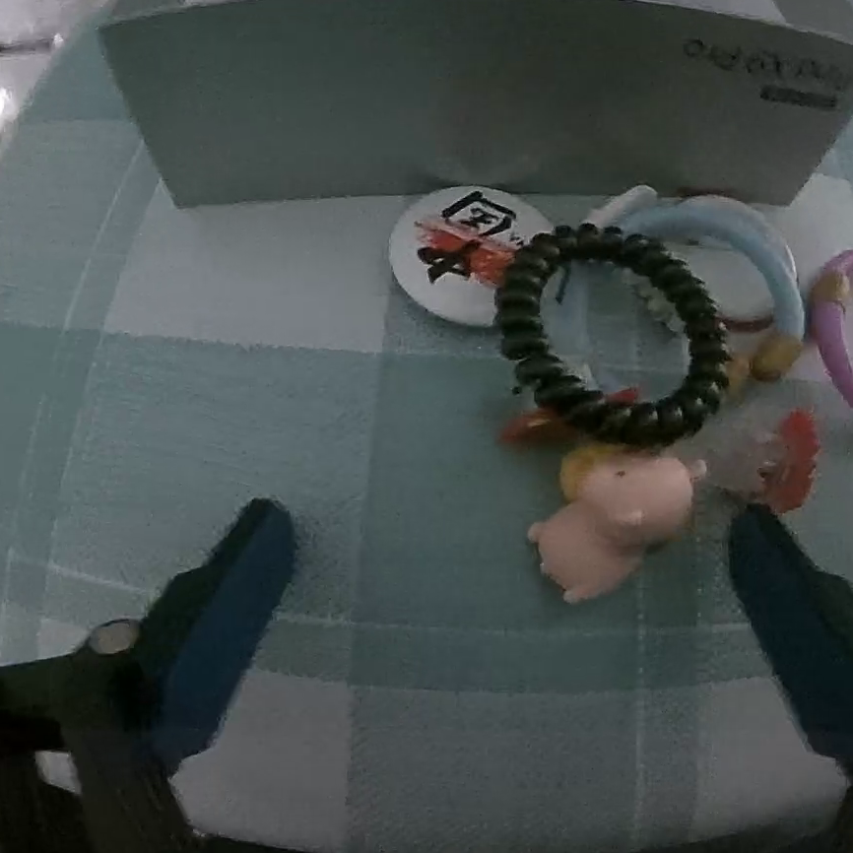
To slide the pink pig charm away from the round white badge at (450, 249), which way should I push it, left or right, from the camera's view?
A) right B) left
A)
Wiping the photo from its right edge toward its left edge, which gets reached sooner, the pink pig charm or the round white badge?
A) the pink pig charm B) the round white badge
A)
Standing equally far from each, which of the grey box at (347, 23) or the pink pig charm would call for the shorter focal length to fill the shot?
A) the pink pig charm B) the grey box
B)
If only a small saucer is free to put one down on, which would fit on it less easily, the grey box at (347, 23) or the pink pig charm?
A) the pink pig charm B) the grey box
B)
